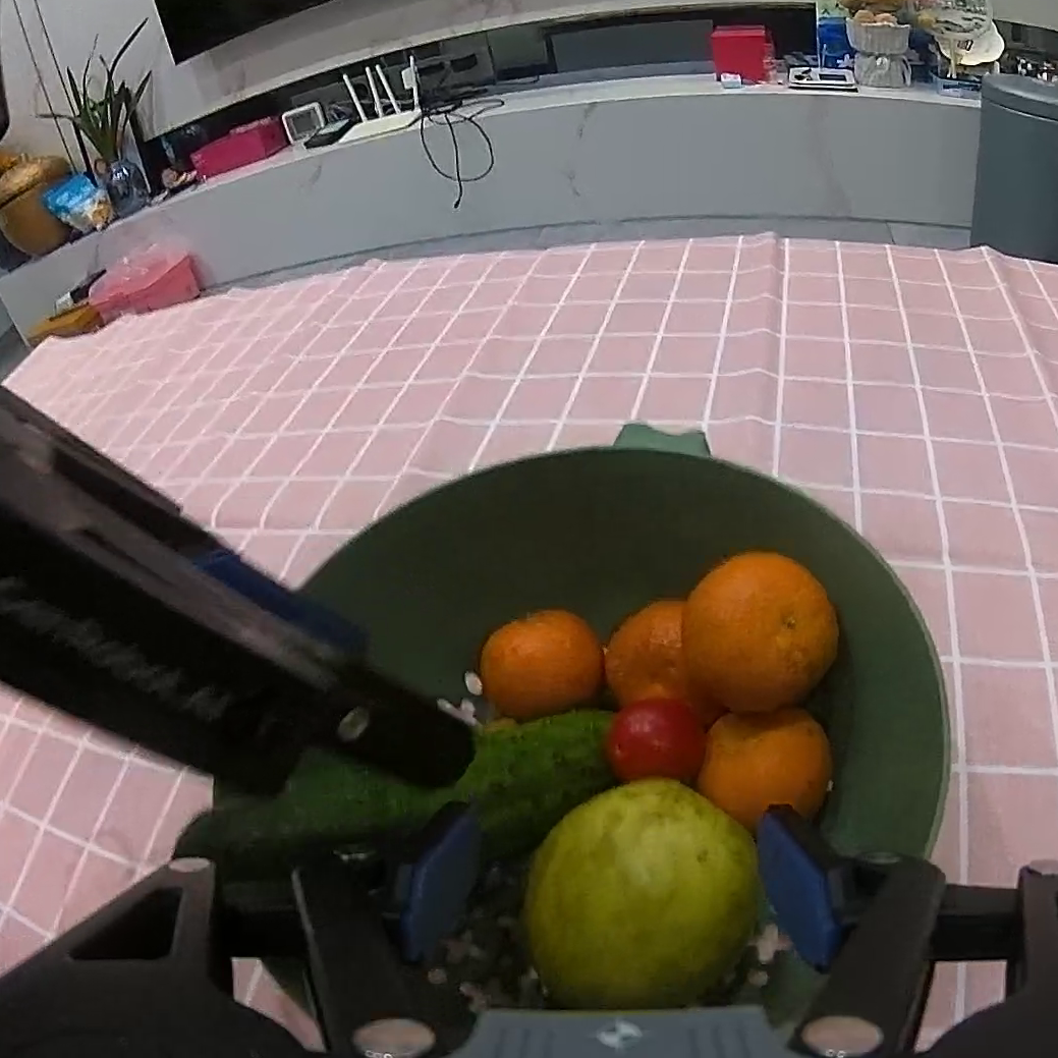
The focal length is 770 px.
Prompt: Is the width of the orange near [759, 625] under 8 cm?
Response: yep

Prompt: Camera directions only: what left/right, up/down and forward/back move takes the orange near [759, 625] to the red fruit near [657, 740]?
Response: 2.7 cm to the left, 3.3 cm down and 1.1 cm forward

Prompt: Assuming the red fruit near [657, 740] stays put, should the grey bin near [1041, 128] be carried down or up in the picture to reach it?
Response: down

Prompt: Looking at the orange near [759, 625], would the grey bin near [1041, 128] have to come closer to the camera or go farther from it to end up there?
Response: closer

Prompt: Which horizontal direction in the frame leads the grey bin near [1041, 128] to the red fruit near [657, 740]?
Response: left

